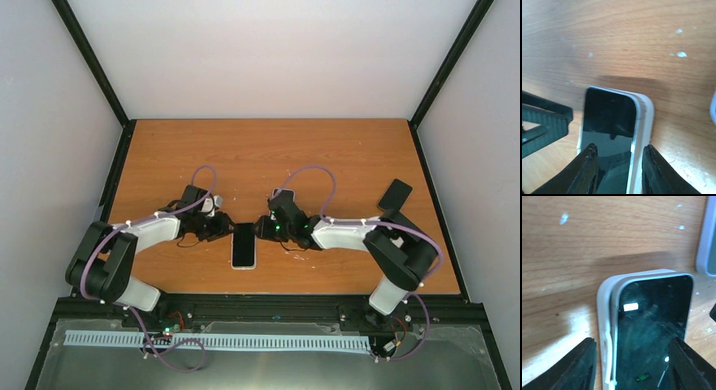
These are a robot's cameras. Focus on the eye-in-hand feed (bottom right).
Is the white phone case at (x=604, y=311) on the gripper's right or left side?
left
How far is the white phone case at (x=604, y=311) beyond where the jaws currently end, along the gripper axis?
0.016 metres
